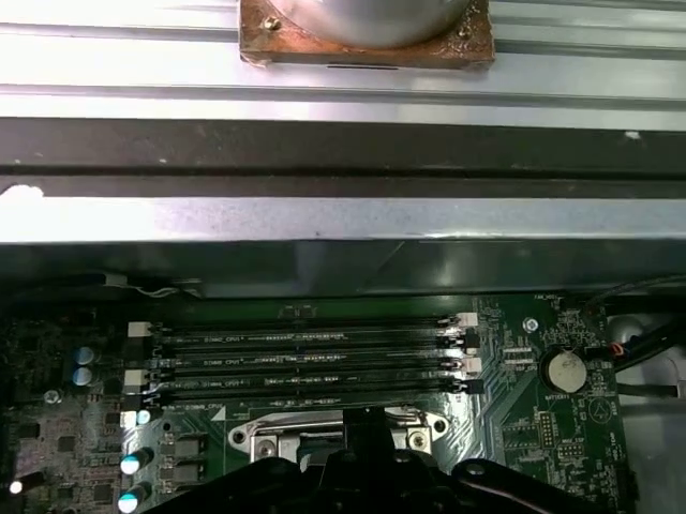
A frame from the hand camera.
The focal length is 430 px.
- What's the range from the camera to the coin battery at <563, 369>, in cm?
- about 20.9 centimetres
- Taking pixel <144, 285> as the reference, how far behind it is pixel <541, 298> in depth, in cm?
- about 4.8 centimetres
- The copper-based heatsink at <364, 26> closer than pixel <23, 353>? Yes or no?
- no
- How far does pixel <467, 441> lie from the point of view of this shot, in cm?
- about 20.3 centimetres
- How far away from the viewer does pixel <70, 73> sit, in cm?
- about 24.0 centimetres
